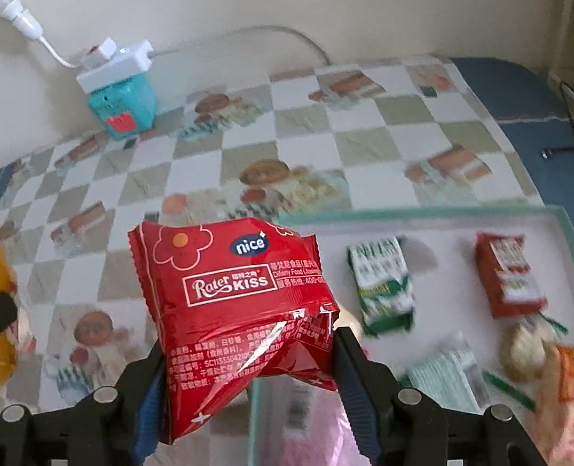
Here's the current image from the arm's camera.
Which of these two is further from the camera: the surface at (295, 314), the surface at (443, 147)?
The surface at (443, 147)
Relative to the surface at (287, 399), how far back does the surface at (419, 265) sit?
Approx. 2.8 inches
Out of the surface at (309, 83) and the surface at (339, 242), which one is the farther away?
The surface at (309, 83)
Where along the depth axis is the surface at (28, 141), counting from the camera?
Approx. 18.7 inches
I need the actual distance from the surface at (295, 314) to the surface at (309, 83), not the on-screen one.
Approx. 16.0 inches
